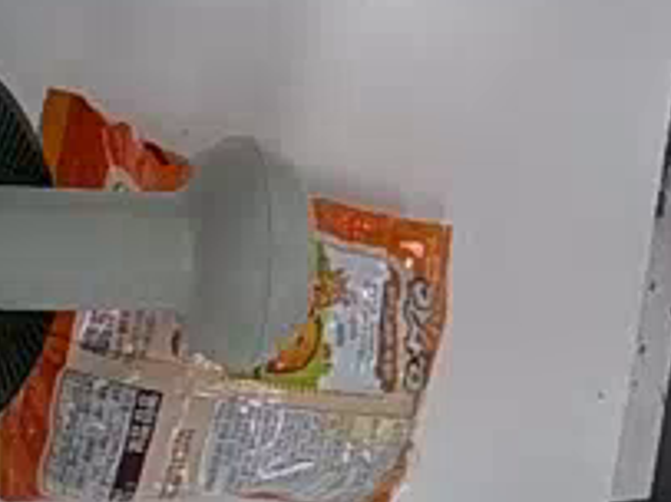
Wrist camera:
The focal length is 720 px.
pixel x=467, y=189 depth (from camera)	45.1 centimetres.
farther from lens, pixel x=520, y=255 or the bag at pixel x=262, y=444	Pixel x=520, y=255.
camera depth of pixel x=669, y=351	196.5 centimetres.
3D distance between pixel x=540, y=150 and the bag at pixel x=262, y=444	28.8 centimetres.
